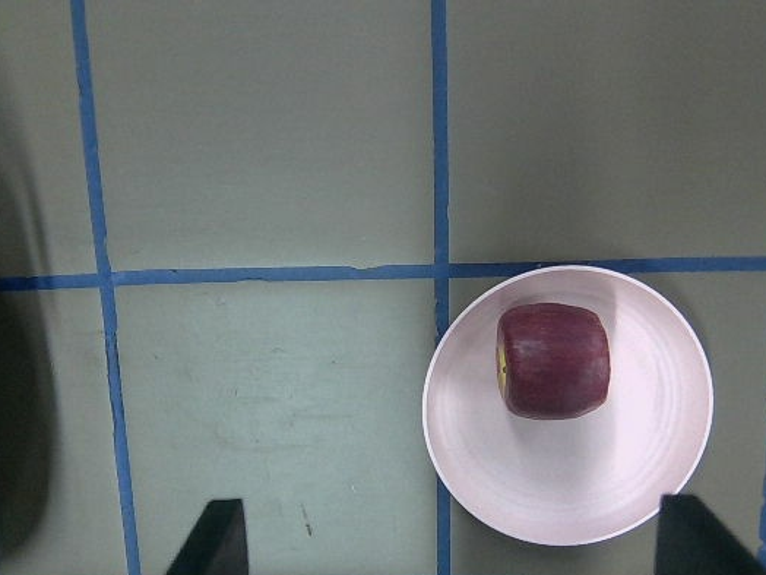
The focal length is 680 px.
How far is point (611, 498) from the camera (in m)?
0.499
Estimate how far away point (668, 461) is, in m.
0.486
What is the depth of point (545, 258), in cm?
47.6
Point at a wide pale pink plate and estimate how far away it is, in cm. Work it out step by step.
Location: (579, 483)
Edge pixels: (465, 507), (668, 303)
Size in pixels = √((668 − 465)² + (507 − 303)²) = 288 px
True size ≈ 19.8 cm
Distance from the camera = focal length × true size ÷ size in pixels = 680 × 19.8 ÷ 288 = 46.8 cm
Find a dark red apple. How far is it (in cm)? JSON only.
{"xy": [554, 360], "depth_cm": 40.9}
